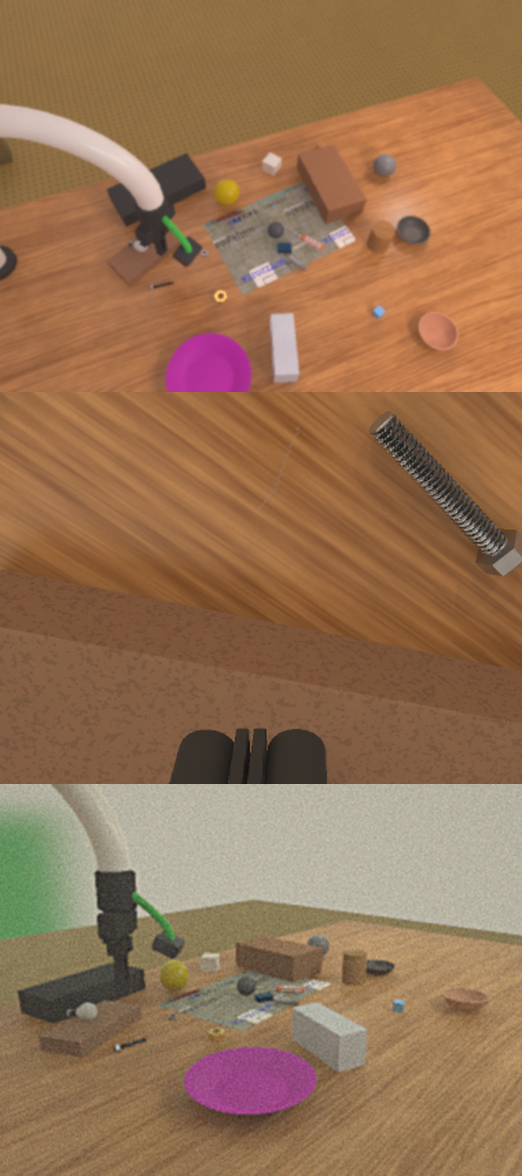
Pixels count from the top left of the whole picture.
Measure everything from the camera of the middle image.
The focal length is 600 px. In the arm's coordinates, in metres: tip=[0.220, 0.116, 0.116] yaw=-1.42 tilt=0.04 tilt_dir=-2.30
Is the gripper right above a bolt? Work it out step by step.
Bolt: at (451, 498)
Going straight down, the gripper lands at: (269, 563)
Offset right in the picture ~ 0.049 m
Offset up in the picture ~ 0.023 m
Picture right, in the arm's axes = (cos(yaw), sin(yaw)) = (cos(-1.42), sin(-1.42)) = (0.150, -0.989)
Picture up, in the arm's axes = (-sin(yaw), cos(yaw)) = (0.989, 0.150)
Move = offset right * picture right + offset up * picture up = 0.049 * (0.150, -0.989) + 0.023 * (0.989, 0.150) = (0.030, -0.045) m
Goal = tip + move = (0.220, 0.116) + (0.030, -0.045) = (0.250, 0.071) m
Length of the move = sqrt(0.030**2 + (-0.045)**2) = 0.054 m
Lined up (within 0.02 m)? 0.054 >= 0.02, so no
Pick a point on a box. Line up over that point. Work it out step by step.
Box: at (195, 667)
Going straight down, the gripper lands at: (269, 563)
Offset right in the picture ~ -0.019 m
Offset up in the picture ~ -0.015 m
Picture right, in the arm's axes = (cos(yaw), sin(yaw)) = (cos(-1.42), sin(-1.42)) = (0.150, -0.989)
Picture up, in the arm's axes = (-sin(yaw), cos(yaw)) = (0.989, 0.150)
Move = offset right * picture right + offset up * picture up = -0.019 * (0.150, -0.989) + (-0.015) * (0.989, 0.150) = (-0.018, 0.017) m
Goal = tip + move = (0.220, 0.116) + (-0.018, 0.017) = (0.202, 0.133) m
Length of the move = sqrt((-0.018)**2 + 0.017**2) = 0.025 m
Lined up already (within 0.02 m)? 0.025 >= 0.02, so no
